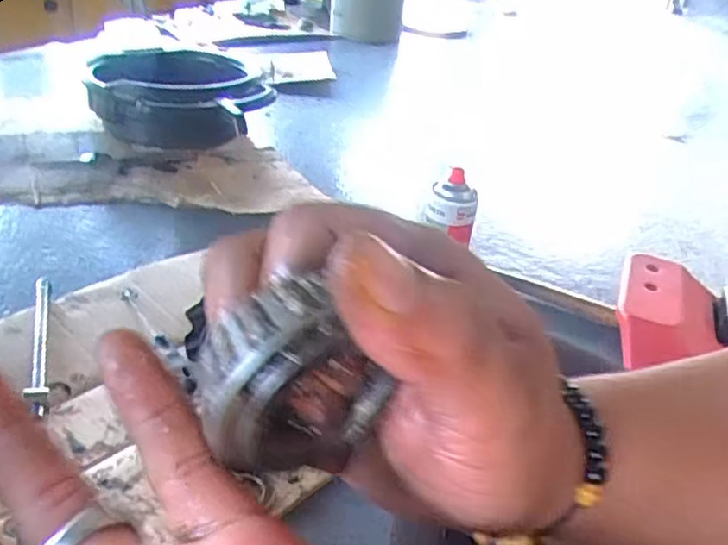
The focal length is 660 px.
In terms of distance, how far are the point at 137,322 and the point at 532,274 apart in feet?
2.01

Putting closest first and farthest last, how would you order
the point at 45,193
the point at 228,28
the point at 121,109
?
the point at 45,193 < the point at 121,109 < the point at 228,28

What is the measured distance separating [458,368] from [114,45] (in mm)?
2294

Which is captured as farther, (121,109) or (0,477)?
(121,109)

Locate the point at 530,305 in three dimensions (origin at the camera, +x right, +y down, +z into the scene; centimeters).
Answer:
(25.7, 5.1, 102.3)

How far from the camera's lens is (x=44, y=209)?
1.11m

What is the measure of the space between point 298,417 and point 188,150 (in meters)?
1.27

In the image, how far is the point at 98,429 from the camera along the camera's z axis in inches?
27.86

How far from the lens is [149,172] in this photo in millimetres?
1280

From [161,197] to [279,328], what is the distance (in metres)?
1.12

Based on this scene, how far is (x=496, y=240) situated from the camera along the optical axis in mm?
1197

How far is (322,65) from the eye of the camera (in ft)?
6.84

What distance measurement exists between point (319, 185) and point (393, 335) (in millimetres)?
1179

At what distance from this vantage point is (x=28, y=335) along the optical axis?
2.627 ft

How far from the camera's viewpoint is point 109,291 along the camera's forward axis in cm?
91.0

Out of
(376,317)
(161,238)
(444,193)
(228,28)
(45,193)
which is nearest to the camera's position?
(376,317)

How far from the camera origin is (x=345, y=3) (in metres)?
2.14

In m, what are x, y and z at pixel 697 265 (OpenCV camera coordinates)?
(0.589, -0.013, 1.171)

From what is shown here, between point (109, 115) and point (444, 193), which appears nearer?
point (444, 193)

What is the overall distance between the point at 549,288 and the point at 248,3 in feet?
6.92

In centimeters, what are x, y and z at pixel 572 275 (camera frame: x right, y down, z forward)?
(35.0, 0.5, 111.4)

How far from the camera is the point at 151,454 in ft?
0.49

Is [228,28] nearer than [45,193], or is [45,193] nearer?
[45,193]
